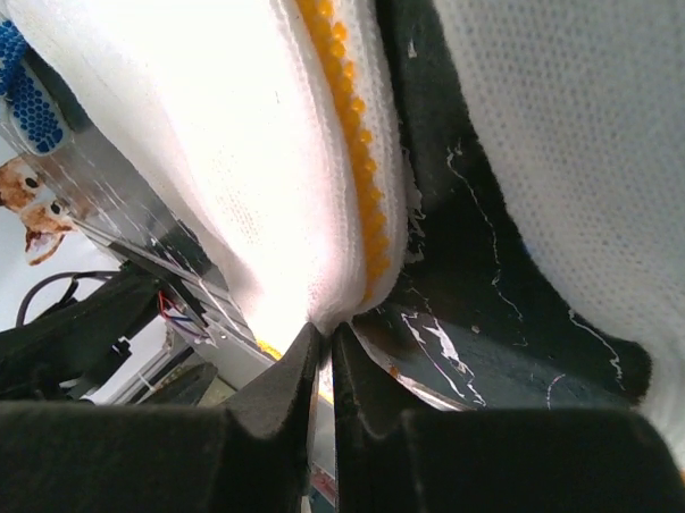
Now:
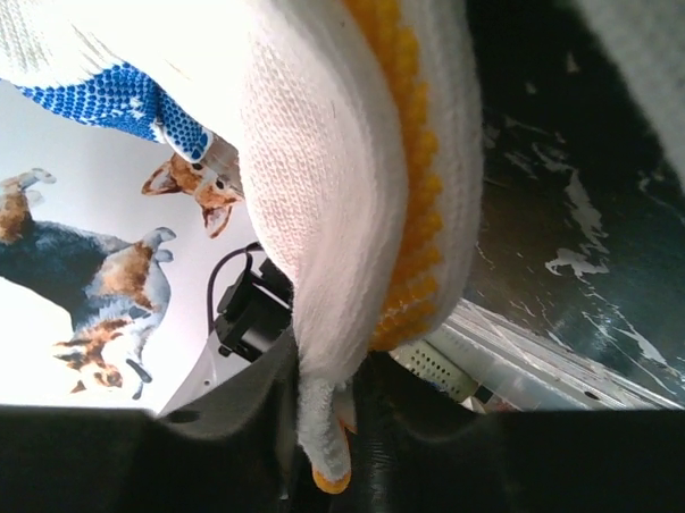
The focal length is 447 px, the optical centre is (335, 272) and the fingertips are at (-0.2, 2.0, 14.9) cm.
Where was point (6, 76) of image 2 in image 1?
out of view
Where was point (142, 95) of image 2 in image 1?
[9, 59]
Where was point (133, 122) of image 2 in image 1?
out of view
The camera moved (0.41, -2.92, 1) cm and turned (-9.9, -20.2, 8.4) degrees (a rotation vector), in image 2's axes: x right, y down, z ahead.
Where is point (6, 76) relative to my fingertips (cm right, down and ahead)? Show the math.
Same point in image 1: out of view, so can't triangulate
Depth ≈ 15.8 cm
Right of the camera ≈ -11.8 cm
Down from the camera ≈ -7.0 cm
From the fingertips = (right, down, depth) - fingertips = (-11.8, -7.0, 15.8) - (-0.2, 2.0, 14.9) = (-11.6, -9.0, 0.9) cm
Between the fingers? no
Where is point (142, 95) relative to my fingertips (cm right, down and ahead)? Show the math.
Same point in image 1: (9, 59)
Lens distortion: small
With the camera's turn undone = (9, 59) rotated by (9.9, 20.2, -8.4) degrees = (163, 41)
Parallax in y = 41 - 95 = -54 px
Pixels from centre = 41 - 272 = -231 px
Depth = (focal length × move down - pixels from centre × move ahead) / parallax = (447 × (-2.92) - (-231) × 1) / (-54) = (-1305.24 - (-231)) / (-54) = -1074.24 / (-54) = 19.9 cm
Right of the camera ≈ -8.8 cm
Down from the camera ≈ -8.0 cm
From the fingertips = (right, down, depth) - fingertips = (-8.8, -8.0, 19.9) - (-0.2, 2.0, 14.9) = (-8.6, -10.0, 5.0) cm
Between the fingers? no
